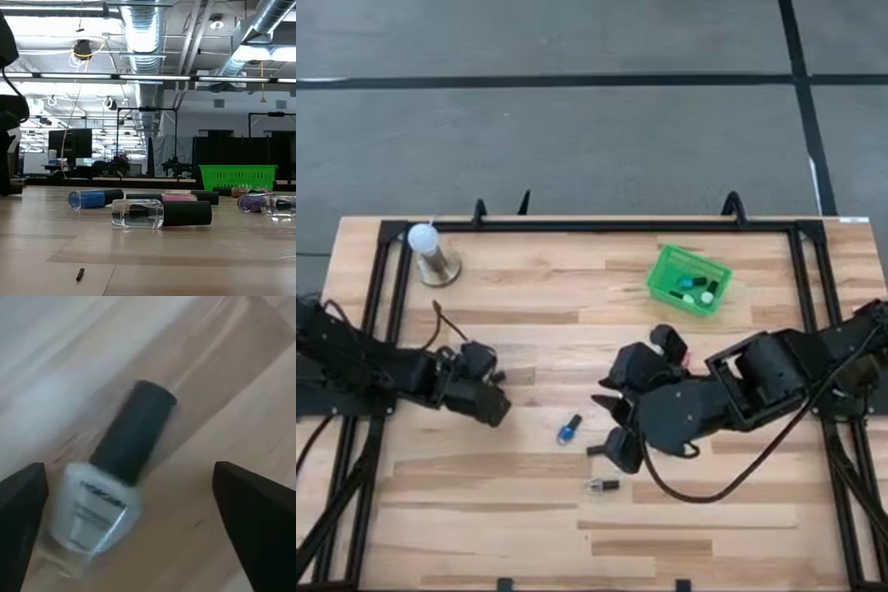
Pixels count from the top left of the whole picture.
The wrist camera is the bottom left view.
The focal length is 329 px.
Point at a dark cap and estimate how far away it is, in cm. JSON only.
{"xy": [133, 434], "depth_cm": 10.9}
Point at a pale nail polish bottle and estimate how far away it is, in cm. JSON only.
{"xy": [92, 516], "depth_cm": 10.0}
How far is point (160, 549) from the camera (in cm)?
10.8
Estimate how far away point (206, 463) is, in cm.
11.3
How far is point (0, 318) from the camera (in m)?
0.114
